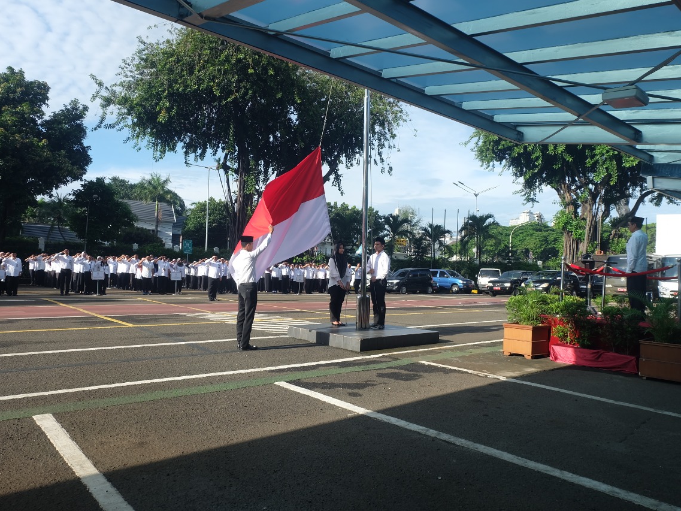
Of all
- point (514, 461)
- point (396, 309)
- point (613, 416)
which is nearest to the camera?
point (514, 461)

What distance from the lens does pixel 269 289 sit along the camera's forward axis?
32.0m

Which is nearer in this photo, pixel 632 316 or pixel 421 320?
pixel 632 316

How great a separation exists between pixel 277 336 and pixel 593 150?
92.3 ft

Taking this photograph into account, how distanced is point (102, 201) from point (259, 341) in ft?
91.3

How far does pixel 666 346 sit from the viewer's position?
25.7 feet

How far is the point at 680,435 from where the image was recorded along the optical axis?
5439 mm

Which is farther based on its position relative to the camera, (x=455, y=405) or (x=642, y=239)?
(x=642, y=239)

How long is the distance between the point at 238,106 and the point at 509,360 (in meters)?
25.1

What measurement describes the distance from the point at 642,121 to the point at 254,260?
8.17 meters

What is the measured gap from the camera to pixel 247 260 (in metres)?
9.41

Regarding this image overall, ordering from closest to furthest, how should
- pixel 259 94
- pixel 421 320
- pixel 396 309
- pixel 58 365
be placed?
pixel 58 365 < pixel 421 320 < pixel 396 309 < pixel 259 94

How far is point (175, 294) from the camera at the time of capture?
1017 inches

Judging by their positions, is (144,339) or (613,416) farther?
(144,339)

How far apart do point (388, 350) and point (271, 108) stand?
23626mm

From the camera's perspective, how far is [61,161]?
1216 inches

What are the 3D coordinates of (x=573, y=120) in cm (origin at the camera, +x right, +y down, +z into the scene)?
(455, -264, 1089)

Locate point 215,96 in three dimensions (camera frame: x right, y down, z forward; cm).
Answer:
(-676, -863, 2962)

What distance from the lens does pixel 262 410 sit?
573 centimetres

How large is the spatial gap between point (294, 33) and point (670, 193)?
43.8 feet

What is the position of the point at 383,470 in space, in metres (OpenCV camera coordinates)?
(0.33, 1.65, 4.22)

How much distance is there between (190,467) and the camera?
13.6 feet

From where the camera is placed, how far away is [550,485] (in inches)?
160
